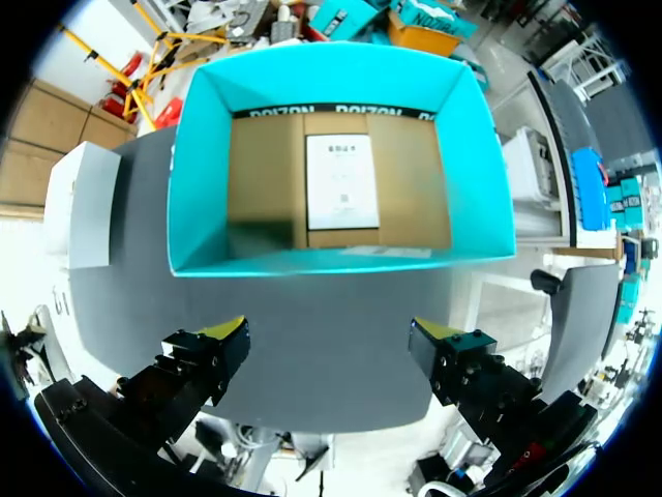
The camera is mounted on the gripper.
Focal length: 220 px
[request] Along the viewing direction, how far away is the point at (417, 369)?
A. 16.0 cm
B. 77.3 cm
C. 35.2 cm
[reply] C
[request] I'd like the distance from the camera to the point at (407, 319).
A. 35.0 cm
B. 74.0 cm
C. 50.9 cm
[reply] A
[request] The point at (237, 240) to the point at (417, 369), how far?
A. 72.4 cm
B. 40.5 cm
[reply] B
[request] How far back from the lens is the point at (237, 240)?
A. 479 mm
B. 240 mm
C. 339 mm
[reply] C
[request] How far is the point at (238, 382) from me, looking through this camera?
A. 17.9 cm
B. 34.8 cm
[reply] B
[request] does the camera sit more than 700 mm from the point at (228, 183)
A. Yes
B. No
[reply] B
